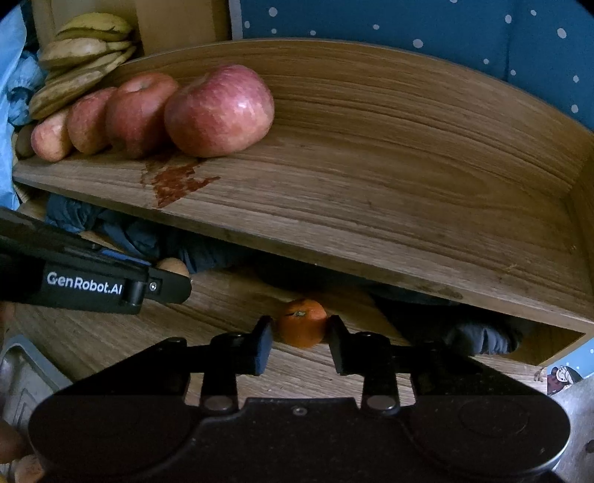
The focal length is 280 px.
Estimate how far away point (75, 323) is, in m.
0.165
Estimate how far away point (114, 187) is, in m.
0.160
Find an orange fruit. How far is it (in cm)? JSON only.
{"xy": [302, 321], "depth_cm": 13.3}
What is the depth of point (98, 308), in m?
0.093
